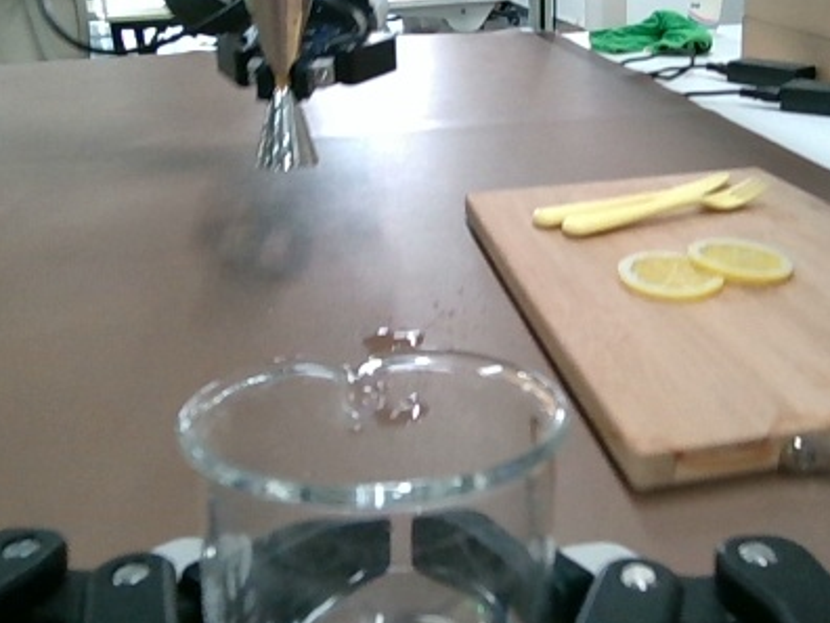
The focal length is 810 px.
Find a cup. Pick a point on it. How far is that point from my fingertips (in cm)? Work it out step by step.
Where the fingertips would meet: pixel (413, 500), depth ≈ 16.4 cm
Cup: pixel (380, 552), depth ≈ 10.2 cm
Forward = object depth - fingertip depth = 10.2 - 16.4 = -6.2 cm
Right of the fingertips ≈ 0.0 cm
Down from the fingertips ≈ -1.6 cm
Total distance = √(forward² + right² + down²) = √((-6.2)² + 0.0² + (-1.6)²) = 6.4 cm
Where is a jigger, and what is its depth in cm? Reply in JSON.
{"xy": [277, 1], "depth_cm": 47.4}
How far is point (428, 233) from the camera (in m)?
0.579
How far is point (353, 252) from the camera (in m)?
0.550
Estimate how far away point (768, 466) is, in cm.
31.1
